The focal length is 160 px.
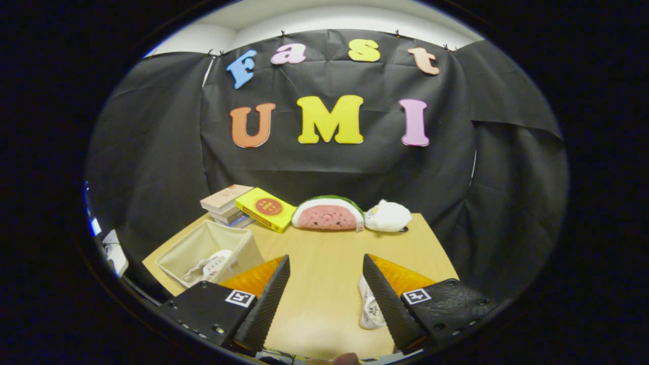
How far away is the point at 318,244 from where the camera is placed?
0.557m

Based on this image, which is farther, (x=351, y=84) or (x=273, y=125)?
(x=273, y=125)

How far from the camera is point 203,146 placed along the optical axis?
0.874 m

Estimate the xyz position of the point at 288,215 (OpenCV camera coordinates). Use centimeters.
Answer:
(-17.6, 15.1, 68.4)

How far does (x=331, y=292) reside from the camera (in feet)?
1.084

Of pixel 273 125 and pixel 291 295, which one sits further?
pixel 273 125

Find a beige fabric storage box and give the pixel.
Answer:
(175,259)

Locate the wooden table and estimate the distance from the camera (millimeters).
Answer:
(324, 253), 502 millimeters

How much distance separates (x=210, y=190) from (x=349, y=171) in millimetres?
1022

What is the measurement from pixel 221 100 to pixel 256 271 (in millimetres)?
1260

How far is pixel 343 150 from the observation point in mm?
846

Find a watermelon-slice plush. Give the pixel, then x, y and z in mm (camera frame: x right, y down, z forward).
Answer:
(328, 214), at (-2, 132, 633)

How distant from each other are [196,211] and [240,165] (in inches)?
21.16

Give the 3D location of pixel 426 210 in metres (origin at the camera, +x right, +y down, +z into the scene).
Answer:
(0.610, 0.179, 0.889)

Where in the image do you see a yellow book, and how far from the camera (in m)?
(265, 208), 0.672 m

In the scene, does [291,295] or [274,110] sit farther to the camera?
[274,110]

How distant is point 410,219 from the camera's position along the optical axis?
58.8cm

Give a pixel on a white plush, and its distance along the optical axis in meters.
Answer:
(388, 216), 0.593 meters

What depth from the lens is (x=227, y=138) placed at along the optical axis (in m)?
0.889

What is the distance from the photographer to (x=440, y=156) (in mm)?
781

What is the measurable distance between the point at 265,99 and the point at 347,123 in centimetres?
52.9

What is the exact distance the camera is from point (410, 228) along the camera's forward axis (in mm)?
640
